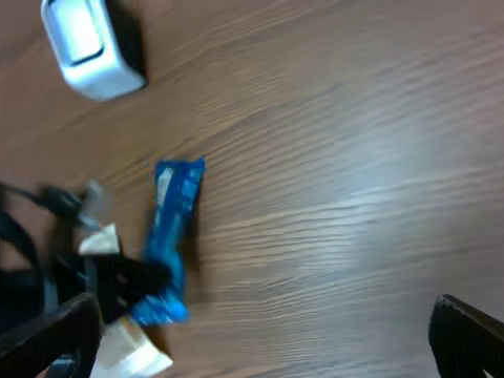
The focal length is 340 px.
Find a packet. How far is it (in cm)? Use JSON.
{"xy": [171, 236], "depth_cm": 38.8}
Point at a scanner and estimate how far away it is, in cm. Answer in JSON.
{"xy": [88, 47], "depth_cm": 41.6}
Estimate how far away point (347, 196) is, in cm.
35.6
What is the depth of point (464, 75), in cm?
32.0
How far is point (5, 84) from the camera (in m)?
0.582
